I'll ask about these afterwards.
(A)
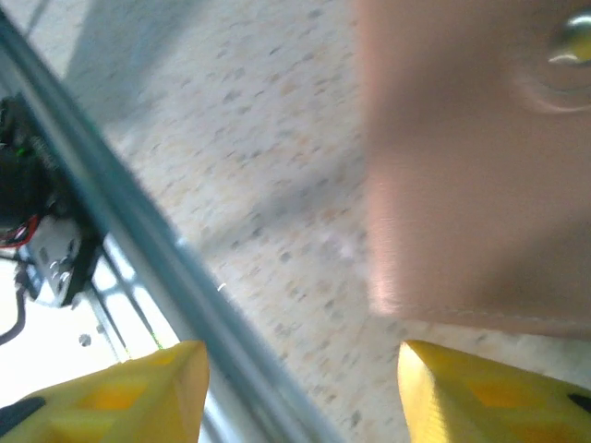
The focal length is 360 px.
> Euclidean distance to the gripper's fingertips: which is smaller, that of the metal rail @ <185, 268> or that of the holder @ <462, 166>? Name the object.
the holder
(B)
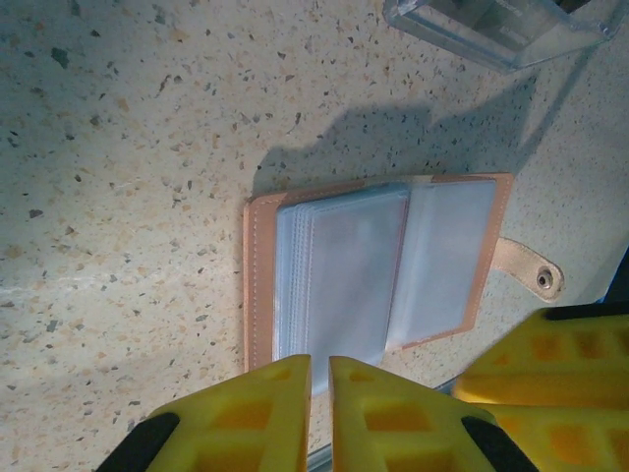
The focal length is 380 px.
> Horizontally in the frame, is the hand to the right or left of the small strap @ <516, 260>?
left
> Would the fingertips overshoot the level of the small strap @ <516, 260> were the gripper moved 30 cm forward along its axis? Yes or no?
yes
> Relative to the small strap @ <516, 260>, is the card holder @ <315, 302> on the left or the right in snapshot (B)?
left
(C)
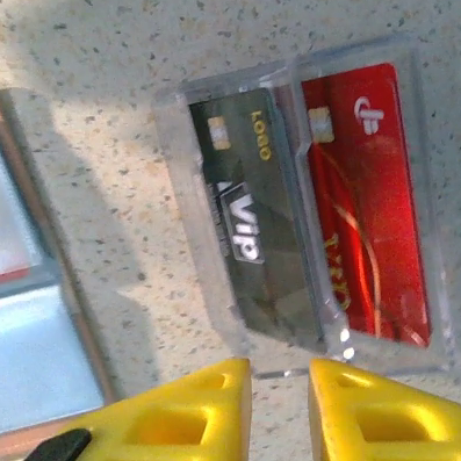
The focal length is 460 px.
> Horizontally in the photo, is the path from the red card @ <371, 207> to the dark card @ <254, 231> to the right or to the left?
left
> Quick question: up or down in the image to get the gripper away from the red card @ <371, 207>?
down
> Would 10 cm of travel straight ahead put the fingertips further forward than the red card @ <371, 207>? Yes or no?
yes
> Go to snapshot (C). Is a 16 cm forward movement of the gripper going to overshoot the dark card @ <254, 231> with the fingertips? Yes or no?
yes
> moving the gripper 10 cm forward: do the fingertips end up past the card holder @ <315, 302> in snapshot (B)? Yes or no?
yes
